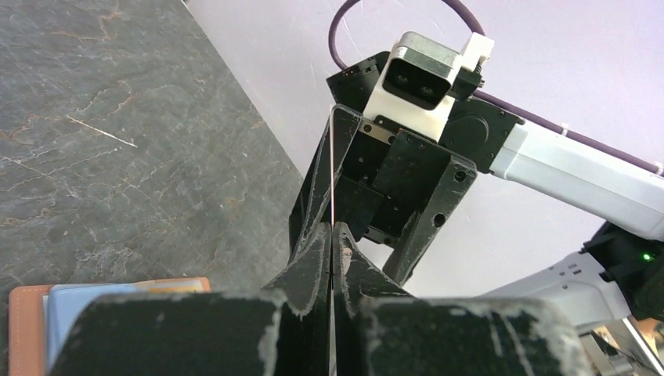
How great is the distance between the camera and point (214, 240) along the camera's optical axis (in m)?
0.40

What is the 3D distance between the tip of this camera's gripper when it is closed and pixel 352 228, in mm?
122

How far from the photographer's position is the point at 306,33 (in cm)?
68.0

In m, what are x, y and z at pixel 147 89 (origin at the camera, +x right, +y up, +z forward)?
(-0.253, 0.132, 0.448)

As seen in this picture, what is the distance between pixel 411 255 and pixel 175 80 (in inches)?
18.34

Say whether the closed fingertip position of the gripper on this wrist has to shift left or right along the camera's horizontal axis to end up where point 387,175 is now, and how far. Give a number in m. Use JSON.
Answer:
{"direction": "right", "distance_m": 0.039}

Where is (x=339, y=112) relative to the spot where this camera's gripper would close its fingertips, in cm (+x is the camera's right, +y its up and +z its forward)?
(0.3, 7.0, 7.7)

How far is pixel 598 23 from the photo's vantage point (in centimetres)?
55.4

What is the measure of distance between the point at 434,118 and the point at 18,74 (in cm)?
37.3

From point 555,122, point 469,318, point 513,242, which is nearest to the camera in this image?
point 469,318

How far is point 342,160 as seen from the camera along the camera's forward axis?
0.23m

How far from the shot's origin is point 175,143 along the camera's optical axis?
0.43 meters

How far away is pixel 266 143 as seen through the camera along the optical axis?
2.145 feet

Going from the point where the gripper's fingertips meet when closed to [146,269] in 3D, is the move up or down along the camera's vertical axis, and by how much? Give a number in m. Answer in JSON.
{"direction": "down", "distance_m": 0.055}

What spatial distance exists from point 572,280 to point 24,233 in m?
0.50

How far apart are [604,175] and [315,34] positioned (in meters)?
0.56

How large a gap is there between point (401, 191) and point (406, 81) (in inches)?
3.09

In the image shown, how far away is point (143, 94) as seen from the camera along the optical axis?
1.432 ft

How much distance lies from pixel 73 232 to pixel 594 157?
0.45m

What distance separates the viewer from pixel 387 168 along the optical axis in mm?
247

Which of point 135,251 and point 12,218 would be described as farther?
point 135,251

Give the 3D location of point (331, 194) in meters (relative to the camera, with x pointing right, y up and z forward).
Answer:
(-0.004, -0.004, 0.226)

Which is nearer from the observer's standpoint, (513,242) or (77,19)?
(77,19)

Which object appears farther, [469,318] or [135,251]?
[135,251]

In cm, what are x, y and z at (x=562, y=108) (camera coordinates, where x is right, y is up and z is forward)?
(39.9, 14.3, 59.5)

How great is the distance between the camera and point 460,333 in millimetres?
31

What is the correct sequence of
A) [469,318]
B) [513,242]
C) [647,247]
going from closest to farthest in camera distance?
1. [469,318]
2. [647,247]
3. [513,242]
